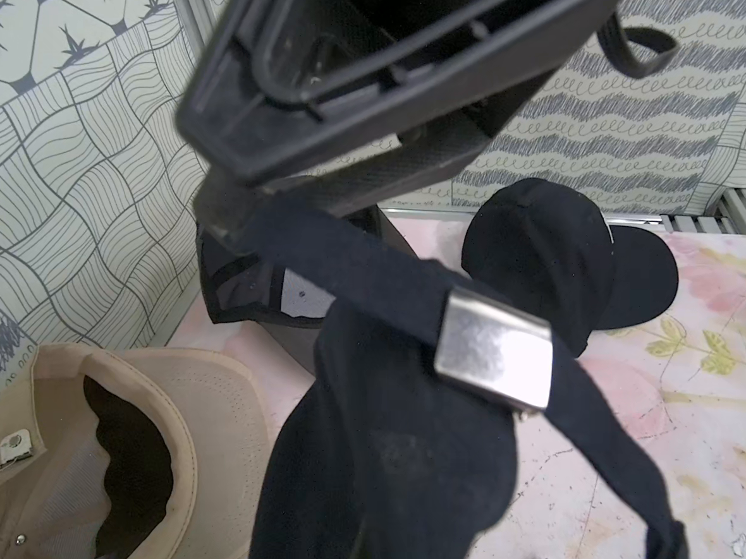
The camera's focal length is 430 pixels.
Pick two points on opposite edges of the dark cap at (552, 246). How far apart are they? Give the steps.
Actual size ≈ 21.7 cm
Edges: (489, 198), (649, 320)
Size in pixels = sqrt((649 - 489)^2 + (320 - 198)^2) = 201 px
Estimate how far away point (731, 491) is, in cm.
35.2
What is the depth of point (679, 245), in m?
0.545
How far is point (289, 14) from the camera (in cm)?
6.9
